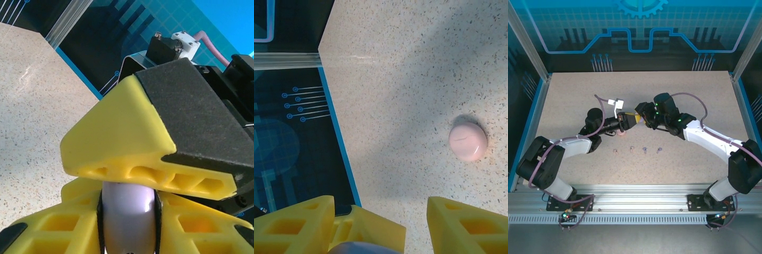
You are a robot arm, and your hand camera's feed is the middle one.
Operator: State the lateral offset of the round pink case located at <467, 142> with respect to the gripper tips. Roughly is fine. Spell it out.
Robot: Ten centimetres right.
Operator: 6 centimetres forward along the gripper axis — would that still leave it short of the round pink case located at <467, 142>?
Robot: Yes.
